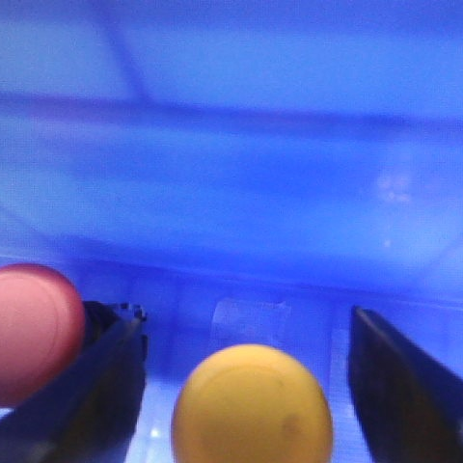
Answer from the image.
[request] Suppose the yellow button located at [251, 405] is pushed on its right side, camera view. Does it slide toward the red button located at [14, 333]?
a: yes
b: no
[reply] a
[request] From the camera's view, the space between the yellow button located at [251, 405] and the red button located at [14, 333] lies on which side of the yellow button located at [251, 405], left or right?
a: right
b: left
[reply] b
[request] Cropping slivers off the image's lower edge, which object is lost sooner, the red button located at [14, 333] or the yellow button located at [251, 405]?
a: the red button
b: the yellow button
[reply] b
